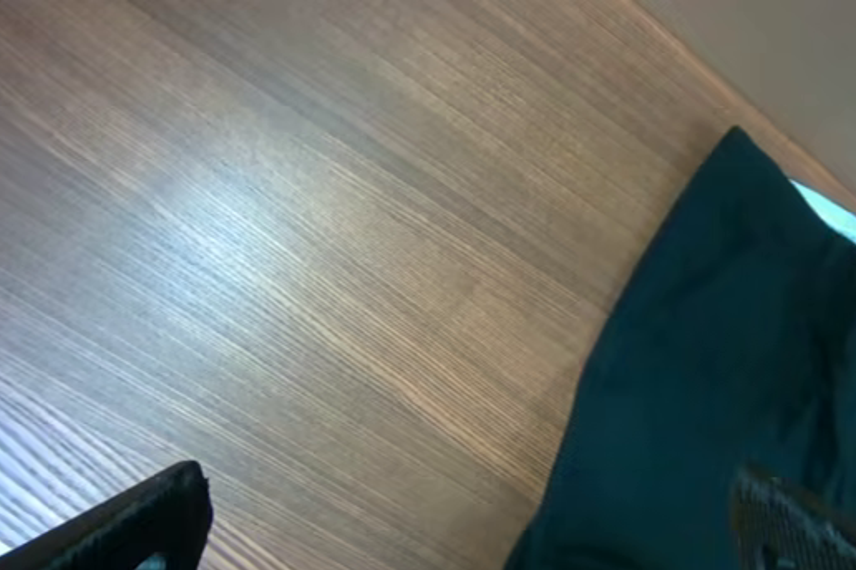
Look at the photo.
By how much, and which way, is the black fabric located at (x=765, y=363) off to the side of the gripper? A rough figure will do.
Right by 225 millimetres.
In the direction the gripper is pointing, how far off is the black fabric located at (x=765, y=363)? A rough figure will do.
279 millimetres.
